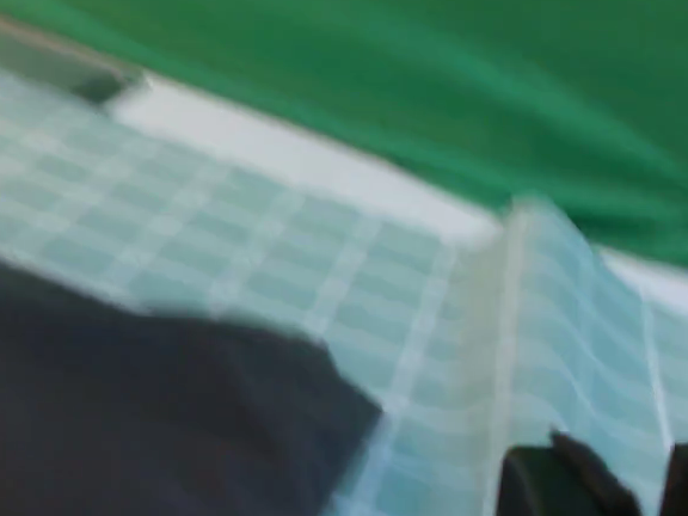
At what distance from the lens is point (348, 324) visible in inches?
21.82

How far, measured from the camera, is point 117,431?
1.175ft

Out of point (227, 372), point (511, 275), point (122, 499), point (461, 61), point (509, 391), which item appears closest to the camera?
point (122, 499)

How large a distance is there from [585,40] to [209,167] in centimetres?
24.3

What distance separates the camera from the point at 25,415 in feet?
1.14

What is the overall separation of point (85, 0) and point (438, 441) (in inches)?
17.38

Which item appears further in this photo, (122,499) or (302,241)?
(302,241)

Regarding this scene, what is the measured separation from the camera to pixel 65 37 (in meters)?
0.77

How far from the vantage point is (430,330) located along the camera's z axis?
1.883 feet

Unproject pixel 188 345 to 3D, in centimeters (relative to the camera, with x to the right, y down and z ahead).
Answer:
(-6.0, 3.4, 41.3)

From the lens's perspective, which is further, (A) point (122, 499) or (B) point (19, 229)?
(B) point (19, 229)

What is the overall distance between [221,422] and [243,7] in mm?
415

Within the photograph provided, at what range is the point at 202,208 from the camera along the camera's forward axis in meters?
0.61

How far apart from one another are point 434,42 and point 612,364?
0.24 metres

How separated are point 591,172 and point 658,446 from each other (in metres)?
0.23

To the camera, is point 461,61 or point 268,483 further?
point 461,61

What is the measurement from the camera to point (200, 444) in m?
0.37

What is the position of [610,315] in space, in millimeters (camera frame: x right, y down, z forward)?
(149, 32, 634)

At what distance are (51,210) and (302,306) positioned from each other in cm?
14.2

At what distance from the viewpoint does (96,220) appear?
56.8 centimetres

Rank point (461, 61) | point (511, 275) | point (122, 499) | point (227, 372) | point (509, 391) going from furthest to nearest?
point (461, 61)
point (511, 275)
point (509, 391)
point (227, 372)
point (122, 499)

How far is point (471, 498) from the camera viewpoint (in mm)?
452

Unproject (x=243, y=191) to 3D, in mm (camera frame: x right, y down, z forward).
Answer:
(-60, -40, 648)
